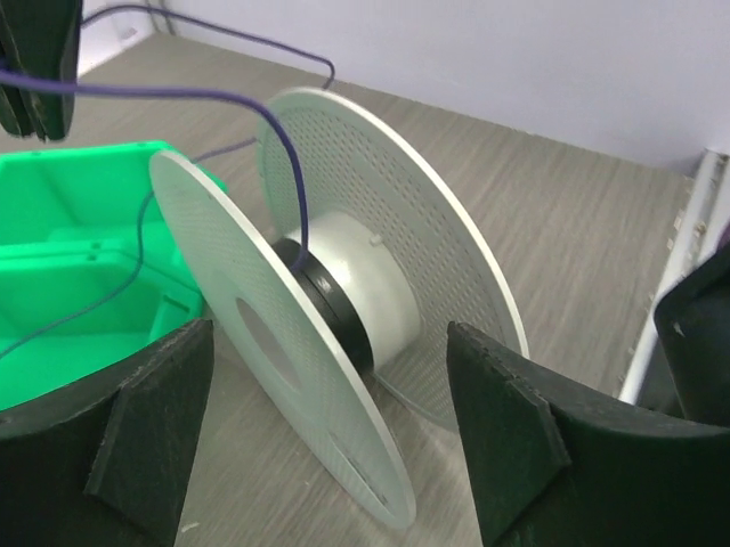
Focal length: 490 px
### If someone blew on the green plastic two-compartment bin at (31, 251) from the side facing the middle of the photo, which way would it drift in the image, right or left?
left

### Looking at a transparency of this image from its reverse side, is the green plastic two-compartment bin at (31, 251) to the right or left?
right

